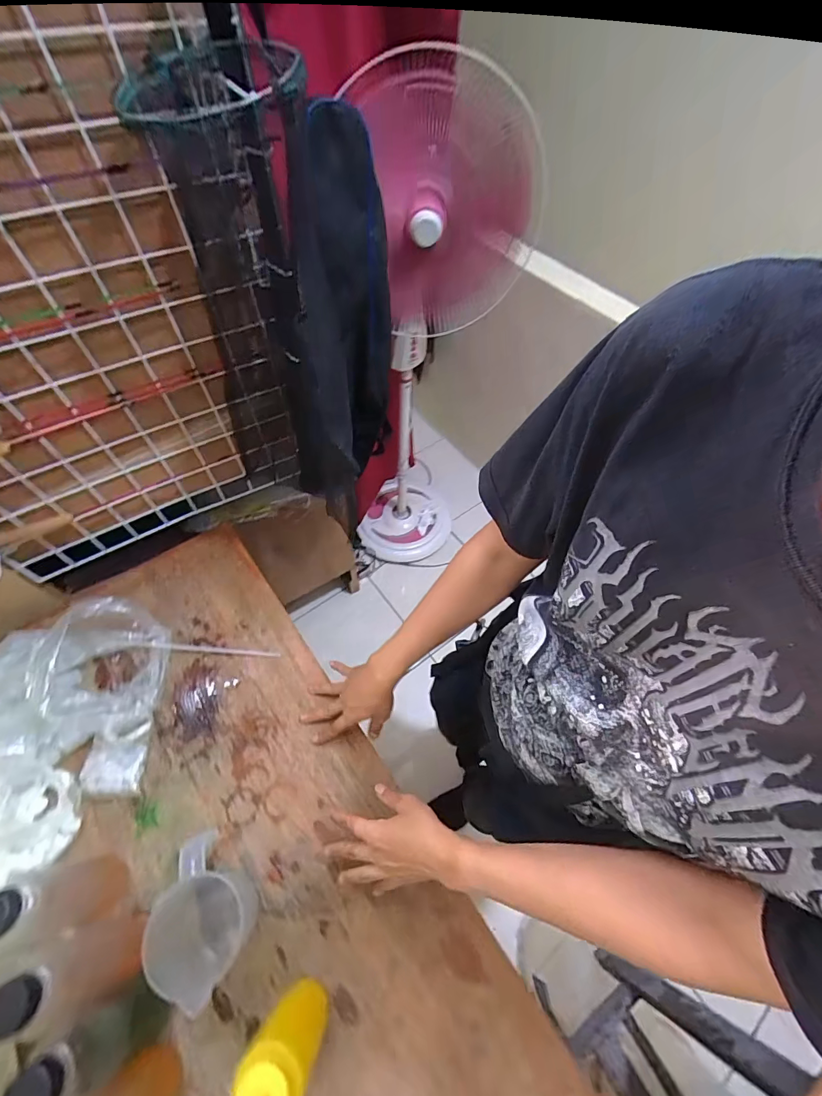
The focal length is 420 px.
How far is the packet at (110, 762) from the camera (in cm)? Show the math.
Endpoints: (83, 762), (146, 762)
True size: about 9.0 cm
Size in the image = 146 - 83 = 63 px
Depth = focal length * true size / size in the image = 420 * 9.0 / 63 = 60.0 cm
